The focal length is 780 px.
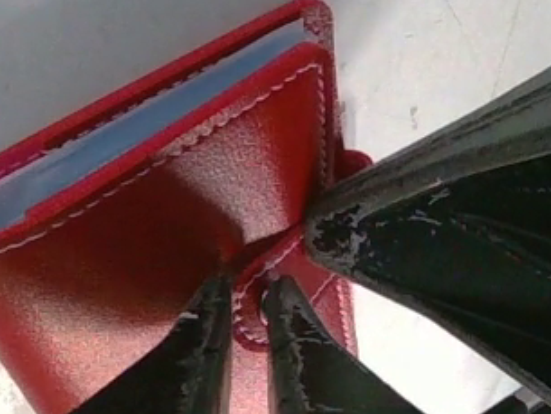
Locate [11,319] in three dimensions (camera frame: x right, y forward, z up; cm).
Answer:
(-4.2, 12.3, -1.8)

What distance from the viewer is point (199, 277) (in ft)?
0.479

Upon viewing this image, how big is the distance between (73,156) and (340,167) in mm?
59

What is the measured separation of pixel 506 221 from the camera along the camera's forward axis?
127mm

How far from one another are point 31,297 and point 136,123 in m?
0.033

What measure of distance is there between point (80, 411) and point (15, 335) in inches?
1.79

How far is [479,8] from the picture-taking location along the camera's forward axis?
0.585ft

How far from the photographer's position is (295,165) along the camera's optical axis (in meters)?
0.147

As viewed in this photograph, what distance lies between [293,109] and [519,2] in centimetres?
8.0

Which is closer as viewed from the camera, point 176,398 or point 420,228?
point 176,398

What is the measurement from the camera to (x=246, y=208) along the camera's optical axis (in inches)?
5.69

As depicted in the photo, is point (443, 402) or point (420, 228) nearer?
point (420, 228)

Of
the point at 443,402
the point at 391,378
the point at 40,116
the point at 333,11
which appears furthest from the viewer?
the point at 443,402

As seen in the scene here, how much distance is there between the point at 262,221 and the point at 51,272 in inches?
1.71

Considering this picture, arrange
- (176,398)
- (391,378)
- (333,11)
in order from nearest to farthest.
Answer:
(176,398)
(333,11)
(391,378)

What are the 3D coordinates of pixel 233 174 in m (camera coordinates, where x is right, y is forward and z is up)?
(-0.008, 0.137, 0.006)

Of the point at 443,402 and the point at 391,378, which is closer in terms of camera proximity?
the point at 391,378

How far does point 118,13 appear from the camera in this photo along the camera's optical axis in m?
0.120

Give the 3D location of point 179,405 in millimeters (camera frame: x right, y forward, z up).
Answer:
(-11, 85, -22)

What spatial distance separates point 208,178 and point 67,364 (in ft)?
0.134

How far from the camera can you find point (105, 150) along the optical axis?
0.125m

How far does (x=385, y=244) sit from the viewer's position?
0.470ft

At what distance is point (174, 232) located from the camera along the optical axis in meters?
0.135
